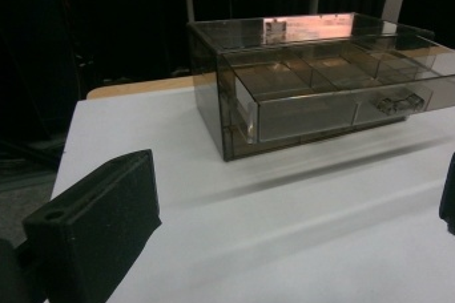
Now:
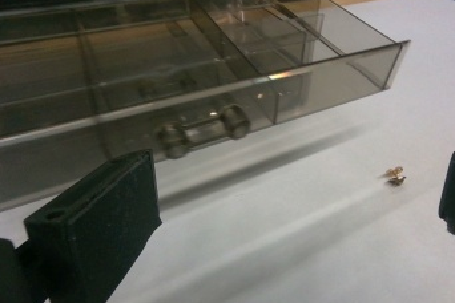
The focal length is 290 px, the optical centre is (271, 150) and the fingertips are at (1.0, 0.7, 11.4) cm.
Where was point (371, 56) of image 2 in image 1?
out of view
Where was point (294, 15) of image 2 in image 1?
[409, 56]
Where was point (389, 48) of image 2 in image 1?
out of view
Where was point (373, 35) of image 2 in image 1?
out of view
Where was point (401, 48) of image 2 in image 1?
out of view
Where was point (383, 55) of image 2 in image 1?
out of view
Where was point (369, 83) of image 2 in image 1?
out of view
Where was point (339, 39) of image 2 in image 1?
[446, 69]
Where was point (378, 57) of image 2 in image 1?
out of view
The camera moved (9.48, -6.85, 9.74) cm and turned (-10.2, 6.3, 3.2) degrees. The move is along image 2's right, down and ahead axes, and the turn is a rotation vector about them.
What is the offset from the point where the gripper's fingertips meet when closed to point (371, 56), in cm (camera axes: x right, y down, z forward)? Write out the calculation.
In image 1: out of view, so can't triangulate
Depth by eye ≈ 14.0 cm
Right of the camera = (x − centre x) × depth / focal length = (371 − 271) × 14.0 / 290 = 4.8 cm
Down from the camera = (y − centre y) × depth / focal length = (56 − 150) × 14.0 / 290 = -4.5 cm
Offset = (right, down, depth) − fingertips = (4.8, -4.5, 14.0) − (1.0, 0.7, 11.4) = (3.8, -5.2, 2.6) cm
If I closed now, would that point be between the fingertips? no
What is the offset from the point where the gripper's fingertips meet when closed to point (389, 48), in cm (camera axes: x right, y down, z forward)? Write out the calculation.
In image 1: out of view, so can't triangulate
Depth by eye ≈ 14.3 cm
Right of the camera = (x − centre x) × depth / focal length = (389 − 271) × 14.3 / 290 = 5.8 cm
Down from the camera = (y − centre y) × depth / focal length = (48 − 150) × 14.3 / 290 = -5.0 cm
Offset = (right, down, depth) − fingertips = (5.8, -5.0, 14.3) − (1.0, 0.7, 11.4) = (4.8, -5.7, 2.9) cm
If I closed now, would that point be between the fingertips? no
